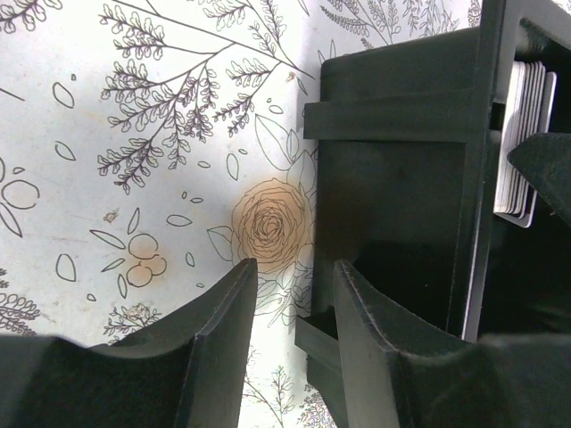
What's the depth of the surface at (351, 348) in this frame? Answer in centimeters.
About 10 centimeters.
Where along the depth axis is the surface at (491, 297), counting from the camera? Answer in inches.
Roughly 8 inches from the viewpoint.
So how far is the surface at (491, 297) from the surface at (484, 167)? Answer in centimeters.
Straight line: 14 centimeters.
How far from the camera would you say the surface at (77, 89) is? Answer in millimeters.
About 110 millimeters from the camera.
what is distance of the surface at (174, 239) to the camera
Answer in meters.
Maybe 0.13 meters.
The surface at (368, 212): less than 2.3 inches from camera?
Nope.
